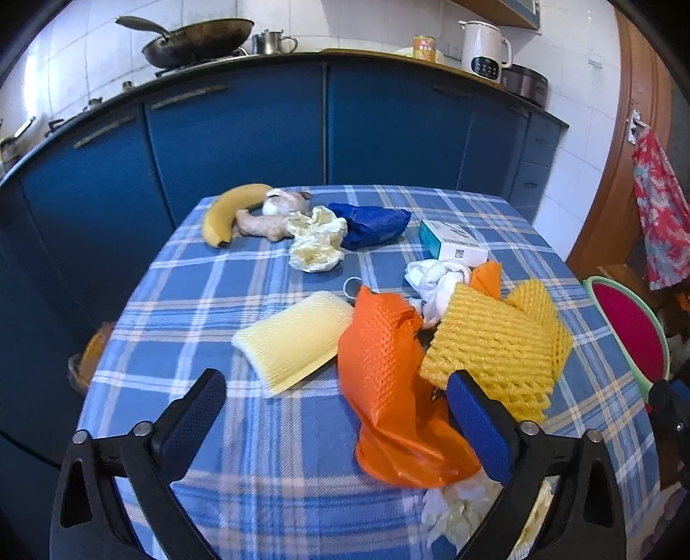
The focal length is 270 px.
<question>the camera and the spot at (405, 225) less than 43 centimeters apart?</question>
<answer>Yes</answer>
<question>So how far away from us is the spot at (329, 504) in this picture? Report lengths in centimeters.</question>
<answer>11 centimeters</answer>
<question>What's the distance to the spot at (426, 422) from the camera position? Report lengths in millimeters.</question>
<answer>133 millimeters</answer>
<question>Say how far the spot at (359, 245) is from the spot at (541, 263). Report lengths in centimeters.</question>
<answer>24 centimeters</answer>
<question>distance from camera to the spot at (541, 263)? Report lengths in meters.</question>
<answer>0.27 meters</answer>
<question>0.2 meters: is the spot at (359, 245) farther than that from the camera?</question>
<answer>Yes</answer>
